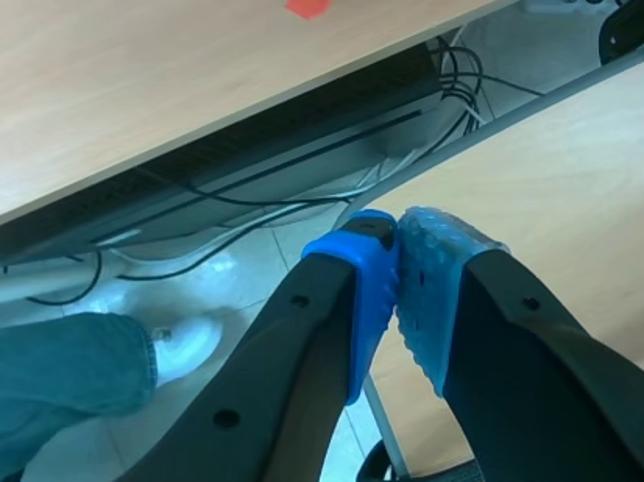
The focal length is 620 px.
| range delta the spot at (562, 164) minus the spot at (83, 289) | -75.9 centimetres. |
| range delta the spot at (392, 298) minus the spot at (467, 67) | -93.7 centimetres. |
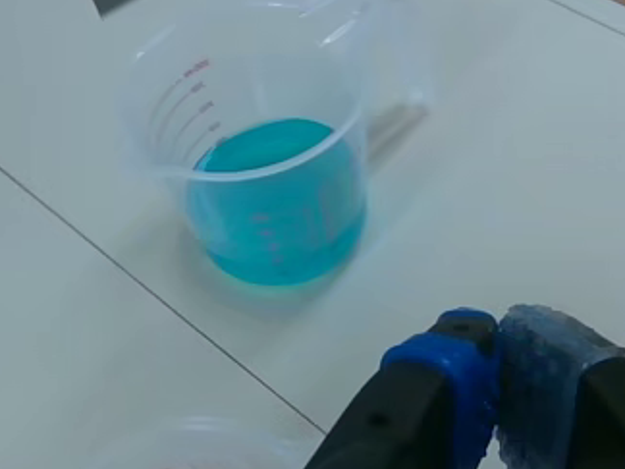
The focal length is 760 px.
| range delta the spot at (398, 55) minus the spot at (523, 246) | 6.7 centimetres. |
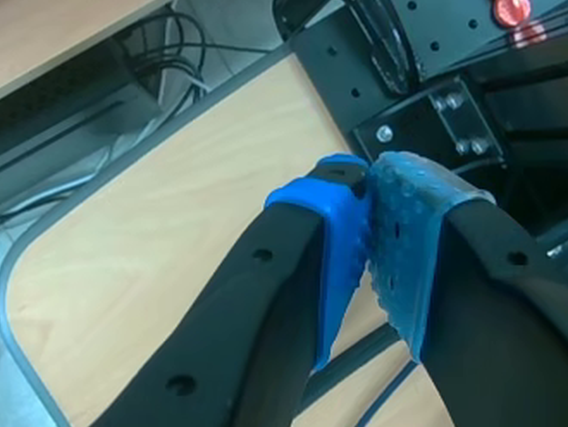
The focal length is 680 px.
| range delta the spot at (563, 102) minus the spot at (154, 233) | -13.5 centimetres. |
